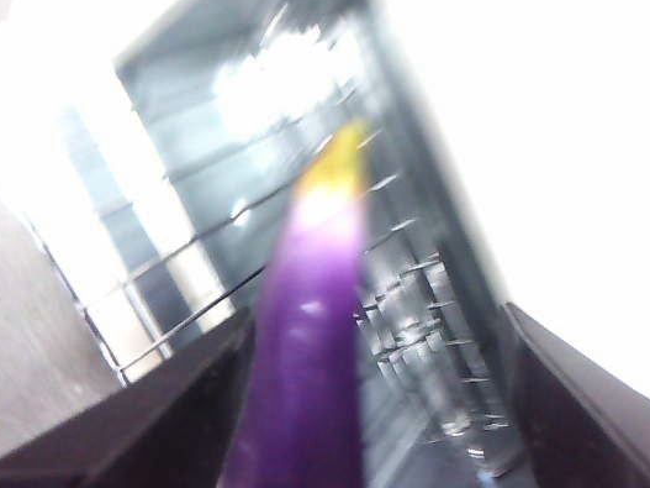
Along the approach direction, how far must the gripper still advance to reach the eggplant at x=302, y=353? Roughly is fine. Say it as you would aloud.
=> four centimetres
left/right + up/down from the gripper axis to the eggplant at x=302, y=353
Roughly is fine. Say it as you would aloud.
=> left by two centimetres, down by four centimetres
